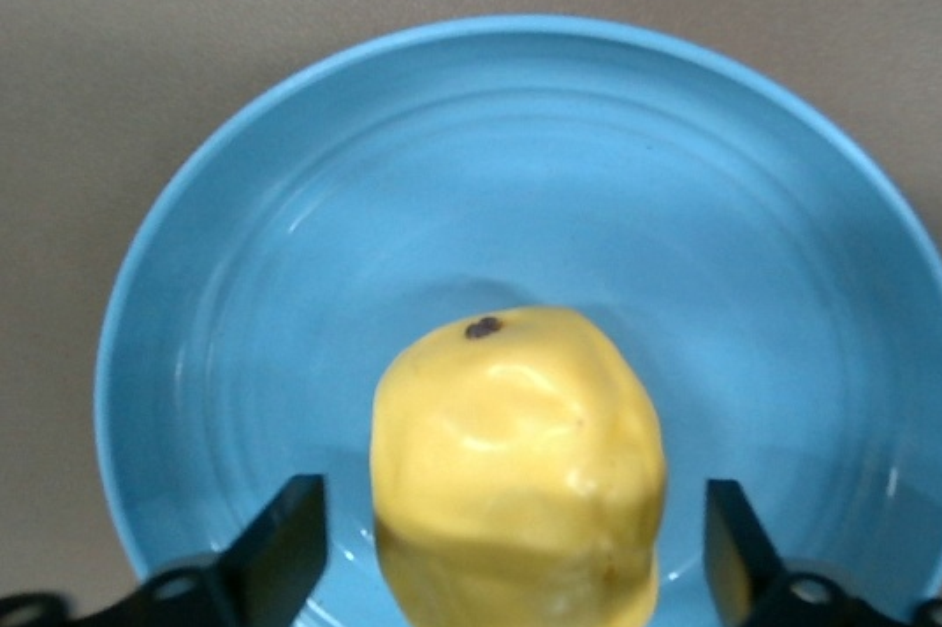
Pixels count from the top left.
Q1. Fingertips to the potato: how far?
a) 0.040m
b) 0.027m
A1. a) 0.040m

